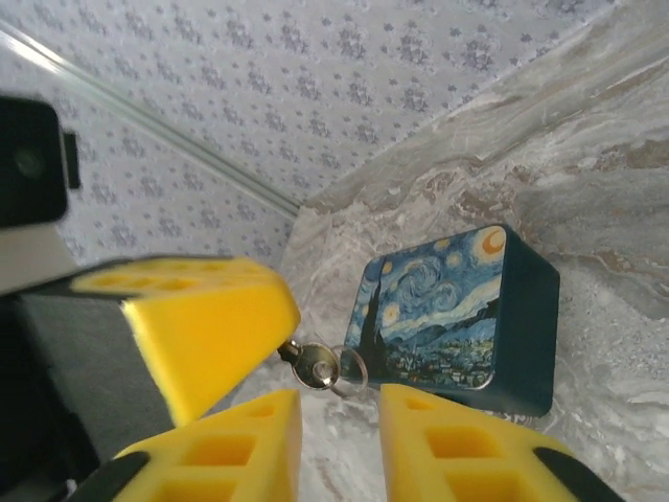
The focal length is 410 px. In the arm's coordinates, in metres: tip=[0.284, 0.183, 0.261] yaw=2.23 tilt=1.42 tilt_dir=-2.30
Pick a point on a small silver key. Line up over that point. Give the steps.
Small silver key: pixel (315, 364)
Where the gripper would land: below the image
Error right in the image ≈ -0.011 m
Error up in the image ≈ 0.017 m
Image right, in the arm's axes = (cos(yaw), sin(yaw)) = (cos(2.23), sin(2.23)) = (-0.612, 0.790)
Image up, in the arm's axes = (-sin(yaw), cos(yaw)) = (-0.790, -0.612)
Move = error right · image right + error up · image up = -0.011 · (-0.612, 0.790) + 0.017 · (-0.790, -0.612) = (-0.007, -0.019) m
New position = tip + move = (0.284, 0.183) + (-0.007, -0.019) = (0.277, 0.164) m
Length of the move = √((-0.007)² + (-0.019)²) = 0.02025 m
Already lined up (within 0.02 m)? 0.02025 ≥ 0.02, so no
